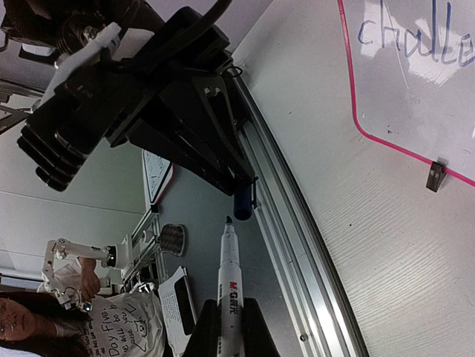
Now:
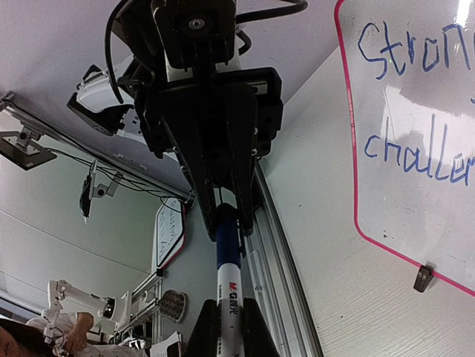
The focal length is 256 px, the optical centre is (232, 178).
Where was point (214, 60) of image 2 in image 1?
moved
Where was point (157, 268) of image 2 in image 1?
[151, 204]
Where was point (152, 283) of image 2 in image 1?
[149, 221]
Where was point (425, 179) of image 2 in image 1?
[430, 64]
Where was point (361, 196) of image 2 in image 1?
[358, 90]
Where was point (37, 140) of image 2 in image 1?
[6, 103]
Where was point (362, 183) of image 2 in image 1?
[359, 74]
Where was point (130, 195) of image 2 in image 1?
hidden
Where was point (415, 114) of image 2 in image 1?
out of view
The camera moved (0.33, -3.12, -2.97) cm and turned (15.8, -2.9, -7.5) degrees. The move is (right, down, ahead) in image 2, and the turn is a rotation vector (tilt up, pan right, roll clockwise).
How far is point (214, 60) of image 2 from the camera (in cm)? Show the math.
Same point in image 1: it moved, so can't triangulate
Estimated depth: about 12.6 cm
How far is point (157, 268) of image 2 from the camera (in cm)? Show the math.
Same point in image 1: (151, 204)
Lens distortion: too large to triangulate
Estimated depth: about 84.9 cm
